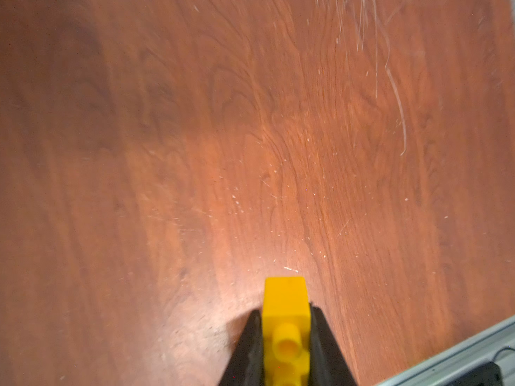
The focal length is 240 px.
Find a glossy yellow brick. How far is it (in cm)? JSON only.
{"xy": [284, 322], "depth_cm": 7.2}
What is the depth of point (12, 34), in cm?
22.3
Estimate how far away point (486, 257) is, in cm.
35.6
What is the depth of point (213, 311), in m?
0.263
